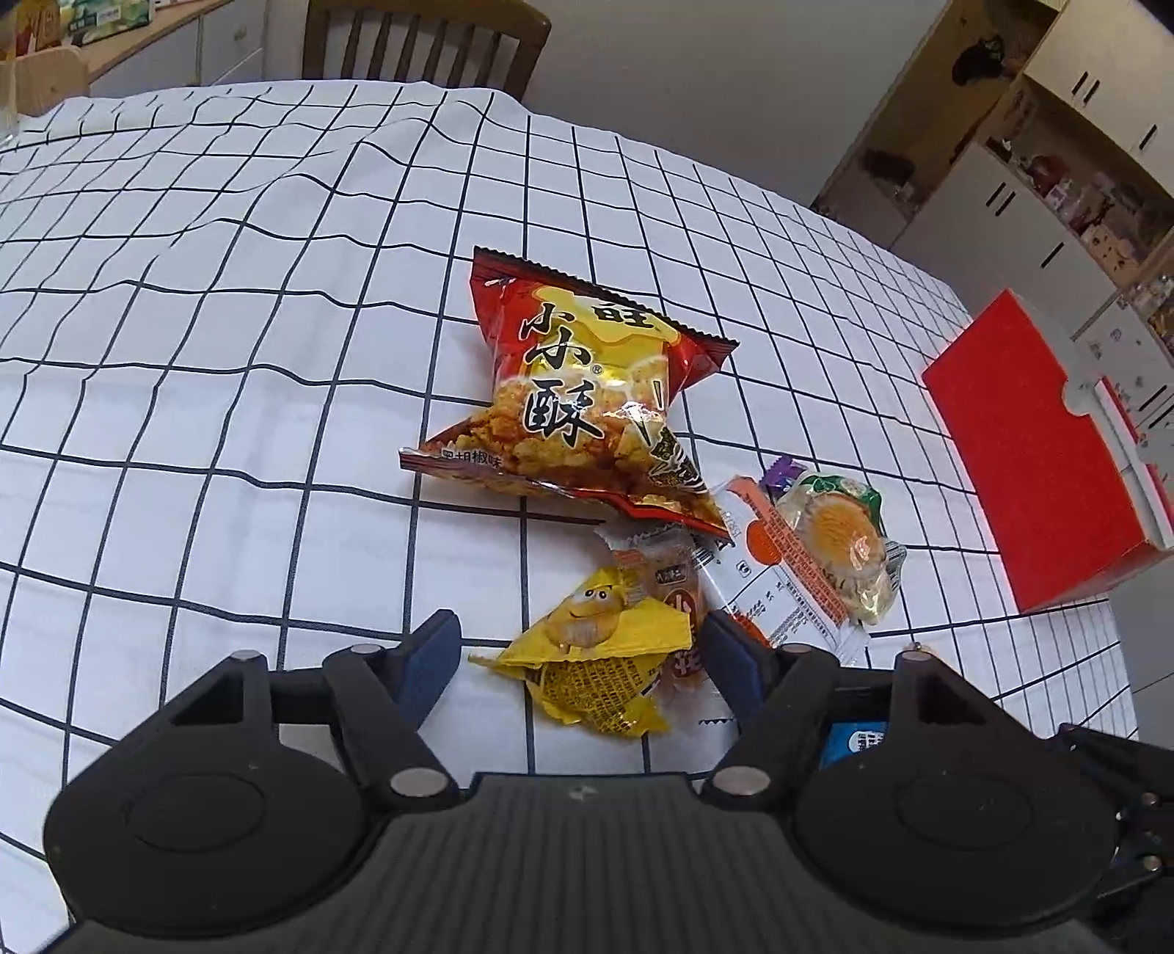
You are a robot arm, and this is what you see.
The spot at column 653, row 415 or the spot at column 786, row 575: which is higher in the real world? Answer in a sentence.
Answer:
The spot at column 653, row 415 is higher.
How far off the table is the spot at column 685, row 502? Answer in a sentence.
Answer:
It's 1.5 inches up.
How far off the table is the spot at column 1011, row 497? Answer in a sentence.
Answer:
Its height is 1.0 inches.
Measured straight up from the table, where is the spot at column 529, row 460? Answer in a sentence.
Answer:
It's 1.5 inches up.
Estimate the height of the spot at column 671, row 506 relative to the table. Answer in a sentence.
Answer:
Its height is 1.4 inches.
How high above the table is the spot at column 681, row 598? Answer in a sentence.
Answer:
Its height is 1.2 inches.
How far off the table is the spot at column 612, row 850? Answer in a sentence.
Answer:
Its height is 4.3 inches.
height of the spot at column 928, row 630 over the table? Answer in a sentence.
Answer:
It's 0.0 inches up.
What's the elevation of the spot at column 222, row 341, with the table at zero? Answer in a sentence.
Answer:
It's 0.0 inches up.
